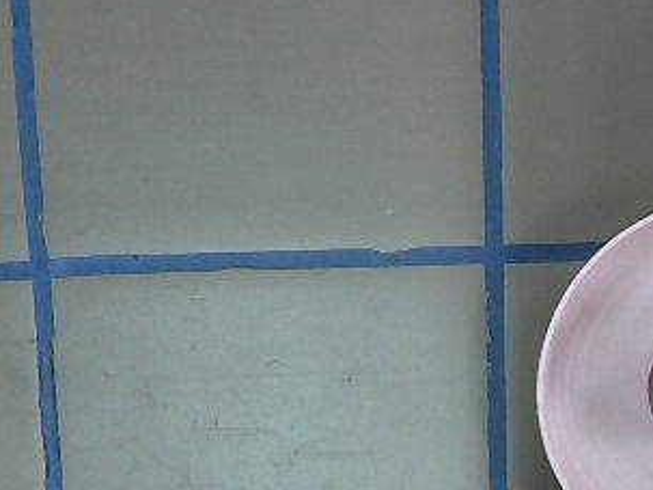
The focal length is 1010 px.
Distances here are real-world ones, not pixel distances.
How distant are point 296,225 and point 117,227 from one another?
0.093 meters

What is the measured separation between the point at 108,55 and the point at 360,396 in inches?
8.52

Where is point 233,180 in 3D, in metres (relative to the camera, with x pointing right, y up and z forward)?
(-0.047, 0.033, 0.534)

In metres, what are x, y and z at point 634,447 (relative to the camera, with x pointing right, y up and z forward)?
(0.160, -0.106, 0.507)

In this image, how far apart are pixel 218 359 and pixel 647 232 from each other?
0.231 meters

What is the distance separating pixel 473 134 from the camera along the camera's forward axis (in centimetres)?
51.7

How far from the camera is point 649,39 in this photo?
0.503 metres

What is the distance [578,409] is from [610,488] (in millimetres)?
45

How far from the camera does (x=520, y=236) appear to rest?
20.34 inches

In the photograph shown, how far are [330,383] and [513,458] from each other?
105mm

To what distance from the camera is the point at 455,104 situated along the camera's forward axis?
517mm

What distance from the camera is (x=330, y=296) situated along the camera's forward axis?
0.531 metres

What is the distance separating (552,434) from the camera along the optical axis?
49.7 centimetres

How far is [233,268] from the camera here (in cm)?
53.7

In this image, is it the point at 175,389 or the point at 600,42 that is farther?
the point at 175,389

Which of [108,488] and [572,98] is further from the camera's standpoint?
[108,488]

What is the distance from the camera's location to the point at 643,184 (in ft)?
1.663

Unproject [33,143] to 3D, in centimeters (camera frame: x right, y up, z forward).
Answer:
(-14.8, 5.1, 54.7)

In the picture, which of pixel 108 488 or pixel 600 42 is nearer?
pixel 600 42

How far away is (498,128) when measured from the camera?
0.515 metres

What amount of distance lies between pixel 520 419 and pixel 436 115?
0.540 ft
